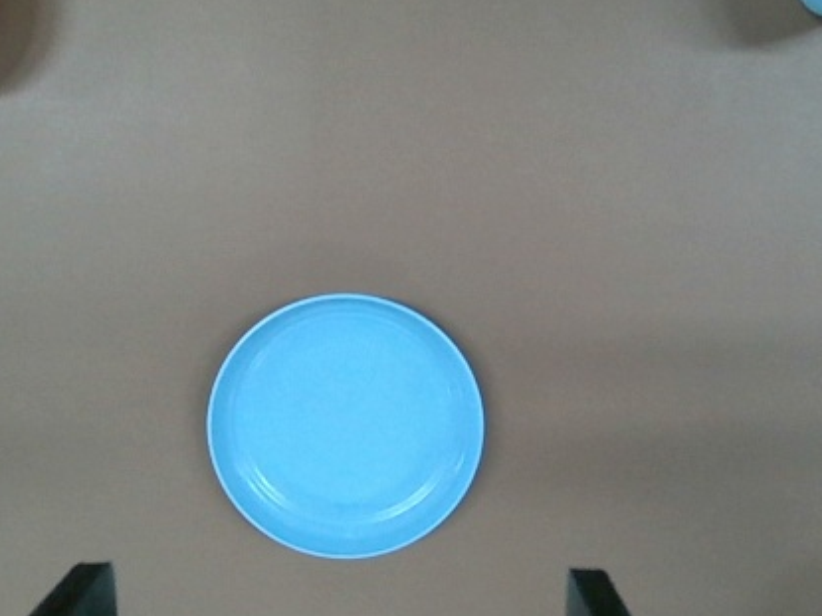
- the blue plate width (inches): 7.8
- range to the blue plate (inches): 22.3
